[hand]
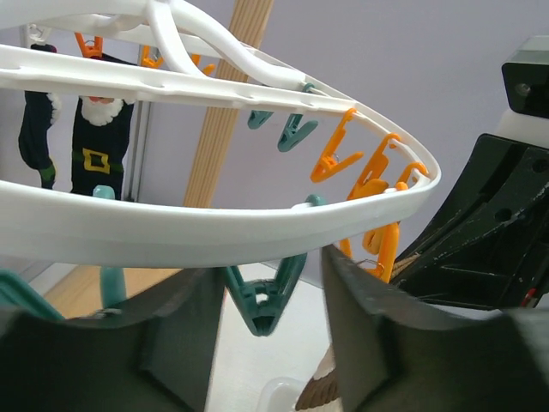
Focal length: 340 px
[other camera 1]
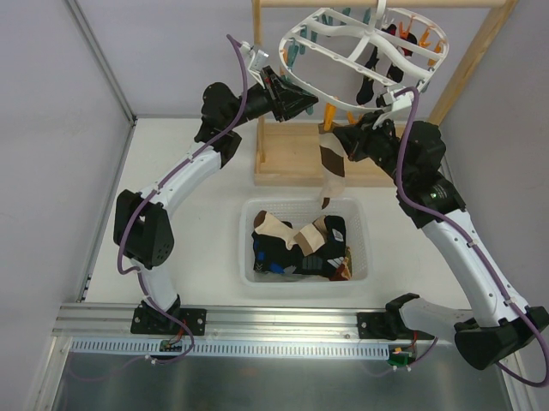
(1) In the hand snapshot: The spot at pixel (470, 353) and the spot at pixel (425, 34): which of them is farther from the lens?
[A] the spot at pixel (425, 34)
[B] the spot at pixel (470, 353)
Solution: A
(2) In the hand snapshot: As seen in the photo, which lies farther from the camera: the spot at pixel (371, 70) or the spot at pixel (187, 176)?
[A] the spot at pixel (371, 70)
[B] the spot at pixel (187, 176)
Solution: B
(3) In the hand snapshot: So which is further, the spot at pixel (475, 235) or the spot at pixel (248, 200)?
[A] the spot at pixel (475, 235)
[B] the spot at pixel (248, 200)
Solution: B
